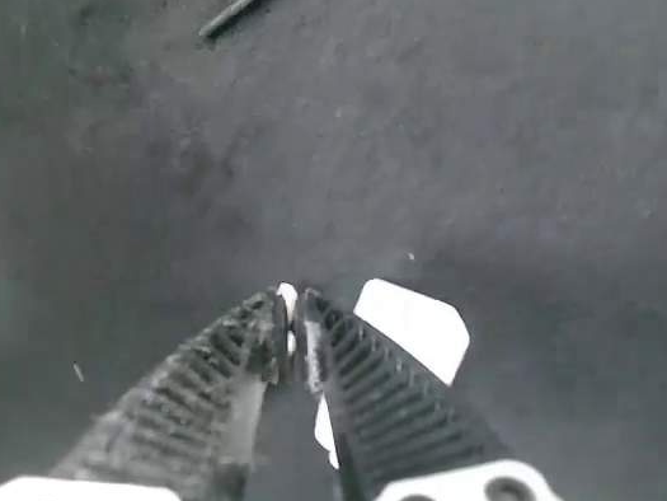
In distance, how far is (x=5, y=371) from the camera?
0.599ft

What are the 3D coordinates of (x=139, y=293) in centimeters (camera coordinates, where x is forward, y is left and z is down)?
(17.7, 6.0, 1.3)

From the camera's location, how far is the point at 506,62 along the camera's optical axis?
6.41 inches

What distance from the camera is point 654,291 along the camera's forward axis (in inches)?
6.81

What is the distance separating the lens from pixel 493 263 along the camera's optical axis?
172 millimetres

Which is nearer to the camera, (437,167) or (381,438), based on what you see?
(381,438)

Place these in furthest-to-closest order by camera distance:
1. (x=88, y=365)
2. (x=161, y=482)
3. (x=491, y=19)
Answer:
(x=88, y=365) > (x=491, y=19) > (x=161, y=482)

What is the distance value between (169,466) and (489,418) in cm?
12.3

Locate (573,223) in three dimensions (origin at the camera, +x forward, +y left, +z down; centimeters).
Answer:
(17.0, -7.0, -0.8)

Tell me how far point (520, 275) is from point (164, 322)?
109 millimetres

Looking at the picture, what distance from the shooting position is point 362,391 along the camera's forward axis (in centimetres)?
10.0

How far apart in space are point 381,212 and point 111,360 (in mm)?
96

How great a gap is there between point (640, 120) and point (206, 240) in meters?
0.131

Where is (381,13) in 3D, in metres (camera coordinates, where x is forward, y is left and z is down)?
(0.162, -0.014, -0.067)

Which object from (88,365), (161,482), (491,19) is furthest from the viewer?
(88,365)

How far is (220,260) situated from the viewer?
6.88 inches

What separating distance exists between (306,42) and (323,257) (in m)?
0.063

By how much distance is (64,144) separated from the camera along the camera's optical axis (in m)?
0.170

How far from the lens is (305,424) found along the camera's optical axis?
182 millimetres

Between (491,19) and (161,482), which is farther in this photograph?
(491,19)

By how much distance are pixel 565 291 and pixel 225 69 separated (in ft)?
0.392

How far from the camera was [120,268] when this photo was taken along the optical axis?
0.577 ft
